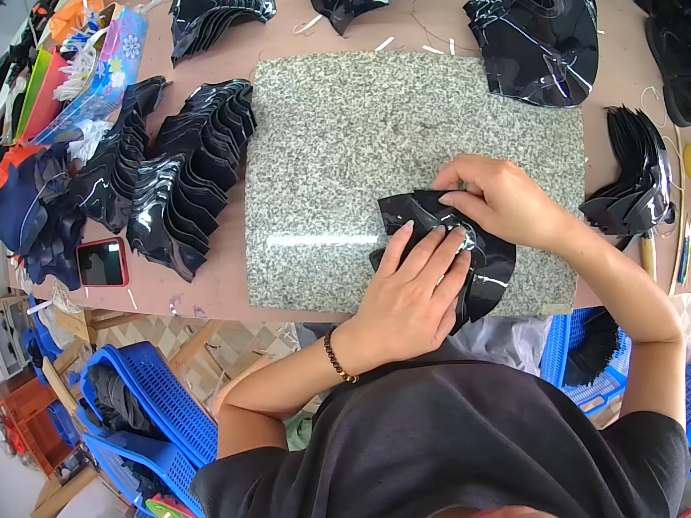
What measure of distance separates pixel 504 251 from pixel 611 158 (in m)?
0.219

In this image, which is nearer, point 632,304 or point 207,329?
point 632,304

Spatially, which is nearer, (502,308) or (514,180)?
(514,180)

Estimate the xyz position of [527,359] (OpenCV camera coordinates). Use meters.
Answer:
(0.246, 0.140, 0.348)

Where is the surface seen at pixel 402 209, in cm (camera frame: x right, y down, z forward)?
(5.7, -5.1, 30.6)

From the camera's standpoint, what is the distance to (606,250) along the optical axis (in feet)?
0.675

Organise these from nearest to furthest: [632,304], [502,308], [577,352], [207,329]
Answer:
[632,304], [502,308], [577,352], [207,329]

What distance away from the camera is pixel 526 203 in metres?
0.220

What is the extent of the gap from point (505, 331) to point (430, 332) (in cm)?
15.0

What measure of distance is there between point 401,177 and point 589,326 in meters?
0.814

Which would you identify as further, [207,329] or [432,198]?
[207,329]

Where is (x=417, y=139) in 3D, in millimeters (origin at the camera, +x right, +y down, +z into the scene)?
(72, -125, 295)

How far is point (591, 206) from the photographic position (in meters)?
0.266

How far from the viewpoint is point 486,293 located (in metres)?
0.298

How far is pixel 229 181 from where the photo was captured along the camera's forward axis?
322 millimetres

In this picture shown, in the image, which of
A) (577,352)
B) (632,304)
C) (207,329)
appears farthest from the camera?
(207,329)

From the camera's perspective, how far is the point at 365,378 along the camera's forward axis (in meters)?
0.307

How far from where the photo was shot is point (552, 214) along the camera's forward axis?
0.218 meters

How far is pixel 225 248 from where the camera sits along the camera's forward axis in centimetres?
37.9

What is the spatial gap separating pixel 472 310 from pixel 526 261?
0.278 ft

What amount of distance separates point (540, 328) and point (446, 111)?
338 millimetres

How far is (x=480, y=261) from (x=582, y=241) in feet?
0.370

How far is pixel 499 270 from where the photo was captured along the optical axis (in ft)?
0.965
